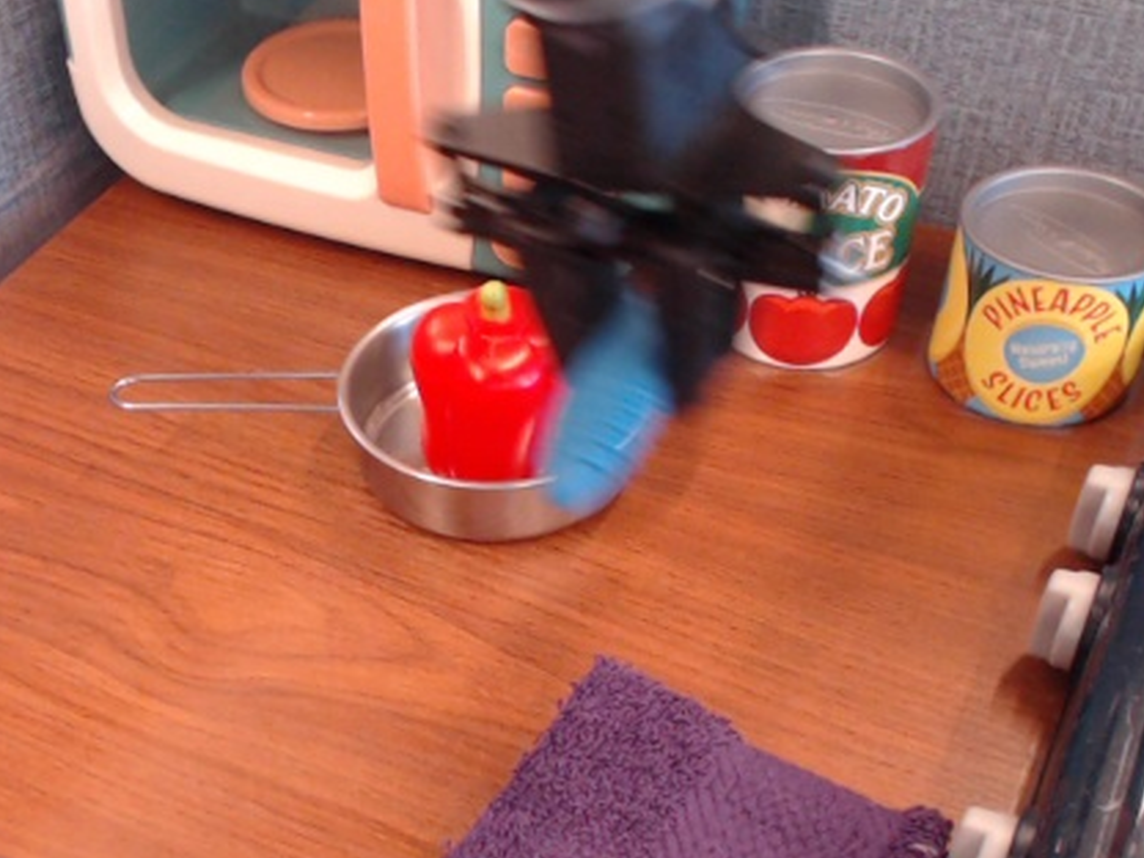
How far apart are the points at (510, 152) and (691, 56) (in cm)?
4.5
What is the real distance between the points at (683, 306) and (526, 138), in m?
0.052
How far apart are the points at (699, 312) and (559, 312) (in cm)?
3.8
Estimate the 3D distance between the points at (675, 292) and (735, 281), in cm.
1.4
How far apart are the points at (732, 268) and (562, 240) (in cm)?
4.1
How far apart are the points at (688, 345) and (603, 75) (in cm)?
6.8
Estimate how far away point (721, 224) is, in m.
0.360
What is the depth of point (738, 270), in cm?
36.9
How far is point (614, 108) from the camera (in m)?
0.344
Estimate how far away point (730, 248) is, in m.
0.364
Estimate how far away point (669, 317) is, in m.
0.377
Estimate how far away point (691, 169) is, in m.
0.355
